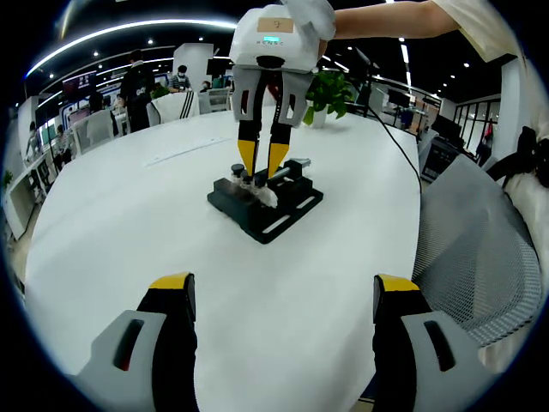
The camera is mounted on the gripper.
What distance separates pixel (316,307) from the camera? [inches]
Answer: 6.1 in
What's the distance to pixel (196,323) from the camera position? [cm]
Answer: 12.6 cm
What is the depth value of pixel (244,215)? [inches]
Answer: 8.5 in
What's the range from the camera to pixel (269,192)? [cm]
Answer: 23.1 cm
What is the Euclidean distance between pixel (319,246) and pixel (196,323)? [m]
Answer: 0.169 m
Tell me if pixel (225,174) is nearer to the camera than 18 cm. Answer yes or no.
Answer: no
